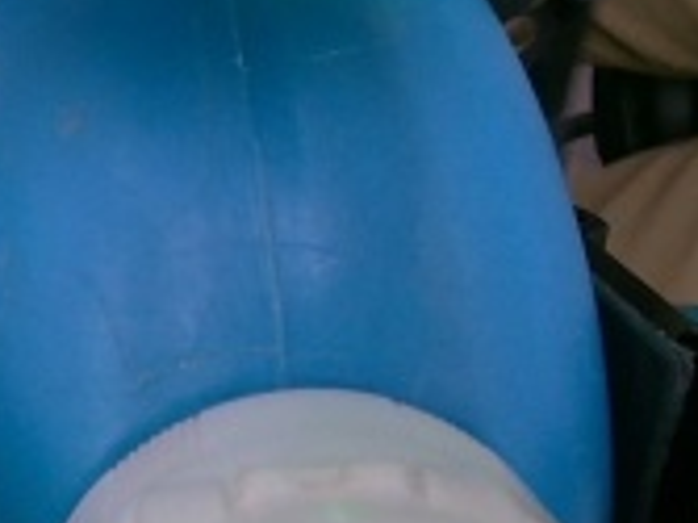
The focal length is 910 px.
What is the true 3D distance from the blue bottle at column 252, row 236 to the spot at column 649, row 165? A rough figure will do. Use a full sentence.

Taking depth into account, the blue bottle at column 252, row 236 and the spot at column 649, row 165 are 49 centimetres apart.

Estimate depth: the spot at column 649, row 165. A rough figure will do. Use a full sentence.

The camera is separated from the spot at column 649, row 165 by 53 centimetres.

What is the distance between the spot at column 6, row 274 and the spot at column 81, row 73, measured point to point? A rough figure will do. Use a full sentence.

The spot at column 6, row 274 and the spot at column 81, row 73 sit about 2 centimetres from each other.

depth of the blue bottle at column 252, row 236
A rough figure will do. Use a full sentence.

Along the camera's viewing axis, the blue bottle at column 252, row 236 is 8 centimetres out.

